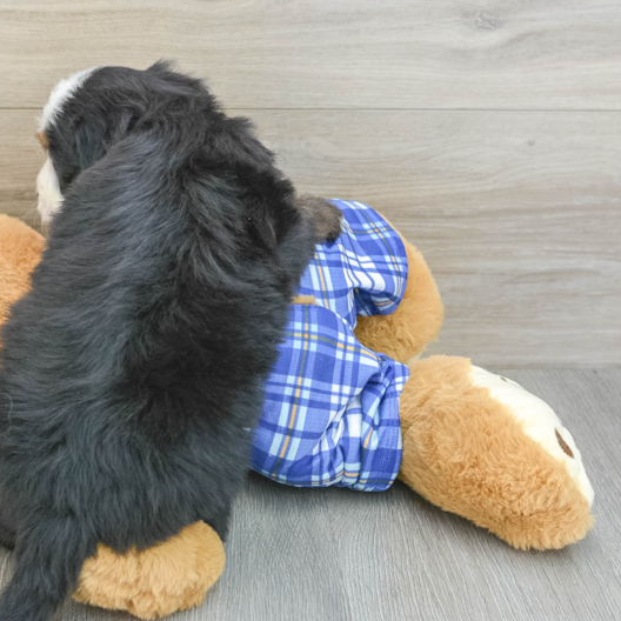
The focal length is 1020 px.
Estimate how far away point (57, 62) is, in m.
0.758
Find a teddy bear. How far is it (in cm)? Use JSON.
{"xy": [295, 436], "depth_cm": 64.3}
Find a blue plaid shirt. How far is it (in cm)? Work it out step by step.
Pixel: (336, 367)
Edges: (318, 485), (365, 207)
Span in pixels = √((365 - 318)² + (485 - 207)²) = 282 px
True span ≈ 18.3 cm
Depth = focal length · true span / span in pixels = 1020 · 18.3 / 282 = 66.2 cm
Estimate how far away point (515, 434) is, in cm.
63.4
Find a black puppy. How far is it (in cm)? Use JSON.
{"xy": [135, 332], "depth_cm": 54.3}
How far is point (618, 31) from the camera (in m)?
0.749
